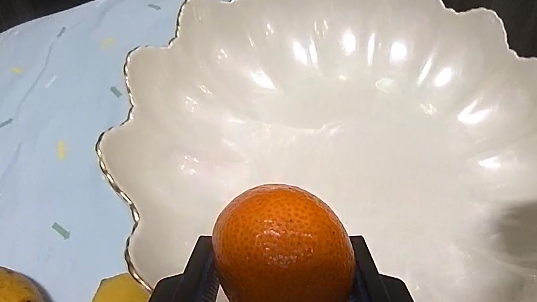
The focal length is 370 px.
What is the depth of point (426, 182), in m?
0.226
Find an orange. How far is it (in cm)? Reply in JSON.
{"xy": [283, 248], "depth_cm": 8.8}
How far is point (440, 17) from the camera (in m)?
0.258
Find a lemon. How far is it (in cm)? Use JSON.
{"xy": [118, 293], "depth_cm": 14.3}
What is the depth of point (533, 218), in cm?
18.9
